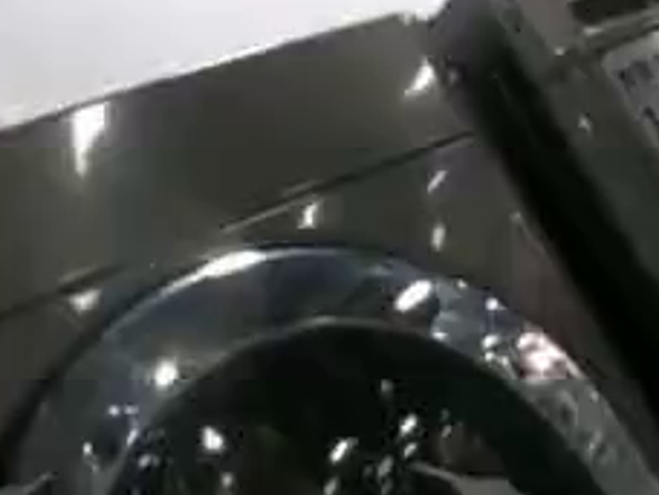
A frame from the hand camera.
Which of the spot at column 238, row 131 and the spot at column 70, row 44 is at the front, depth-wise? the spot at column 238, row 131
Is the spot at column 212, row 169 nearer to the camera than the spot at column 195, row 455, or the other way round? the spot at column 195, row 455
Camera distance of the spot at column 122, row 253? 0.673 m
